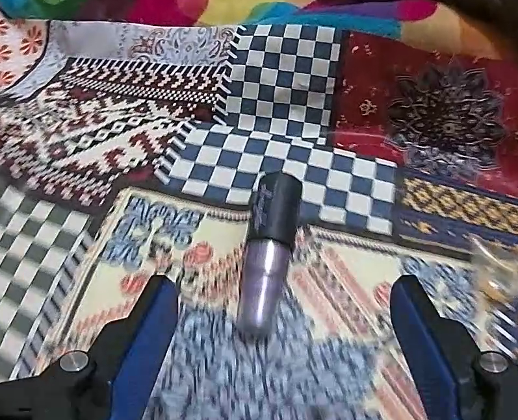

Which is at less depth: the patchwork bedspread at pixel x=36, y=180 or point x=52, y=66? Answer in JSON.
{"result": "patchwork bedspread at pixel x=36, y=180"}
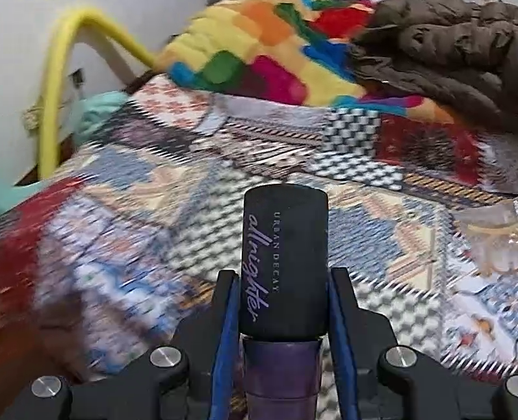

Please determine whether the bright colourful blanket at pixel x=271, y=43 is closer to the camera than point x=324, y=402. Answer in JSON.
{"result": false}
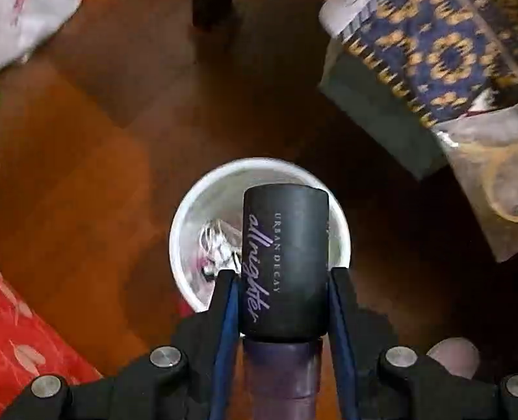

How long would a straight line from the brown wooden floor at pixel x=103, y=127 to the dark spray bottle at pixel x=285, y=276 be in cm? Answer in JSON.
{"result_cm": 59.6}
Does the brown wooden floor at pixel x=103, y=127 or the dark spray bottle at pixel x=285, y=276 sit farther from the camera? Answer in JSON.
{"result": "brown wooden floor"}
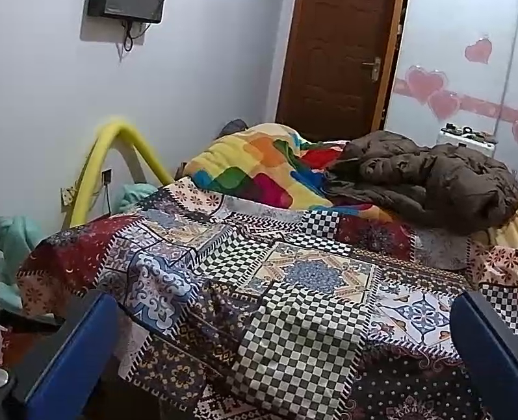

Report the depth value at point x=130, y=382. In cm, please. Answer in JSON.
{"result_cm": 61.6}
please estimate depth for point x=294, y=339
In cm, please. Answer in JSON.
{"result_cm": 66.2}
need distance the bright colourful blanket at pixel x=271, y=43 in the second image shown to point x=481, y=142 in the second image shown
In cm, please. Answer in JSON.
{"result_cm": 50.0}
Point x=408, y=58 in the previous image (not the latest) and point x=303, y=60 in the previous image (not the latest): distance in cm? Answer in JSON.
{"result_cm": 41.6}
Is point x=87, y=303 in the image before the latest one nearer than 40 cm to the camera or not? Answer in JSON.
{"result": false}
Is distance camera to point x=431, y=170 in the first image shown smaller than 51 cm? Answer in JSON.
{"result": true}
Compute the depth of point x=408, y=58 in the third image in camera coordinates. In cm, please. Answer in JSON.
{"result_cm": 28.5}
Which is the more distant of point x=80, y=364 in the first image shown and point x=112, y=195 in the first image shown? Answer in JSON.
{"result": "point x=112, y=195 in the first image shown"}
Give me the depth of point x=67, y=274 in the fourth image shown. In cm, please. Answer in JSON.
{"result_cm": 72.0}
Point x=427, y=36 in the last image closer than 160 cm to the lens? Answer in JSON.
{"result": false}
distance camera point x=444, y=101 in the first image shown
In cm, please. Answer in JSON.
{"result_cm": 30.9}
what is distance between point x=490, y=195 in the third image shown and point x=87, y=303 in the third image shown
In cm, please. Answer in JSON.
{"result_cm": 57.4}
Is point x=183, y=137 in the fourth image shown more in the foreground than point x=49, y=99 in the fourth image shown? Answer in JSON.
{"result": false}
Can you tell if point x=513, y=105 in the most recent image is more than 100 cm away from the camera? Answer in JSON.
{"result": true}
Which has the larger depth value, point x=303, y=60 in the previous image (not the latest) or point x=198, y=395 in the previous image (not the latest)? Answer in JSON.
{"result": "point x=303, y=60 in the previous image (not the latest)"}
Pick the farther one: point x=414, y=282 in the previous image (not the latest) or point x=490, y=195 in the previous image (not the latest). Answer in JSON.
{"result": "point x=414, y=282 in the previous image (not the latest)"}
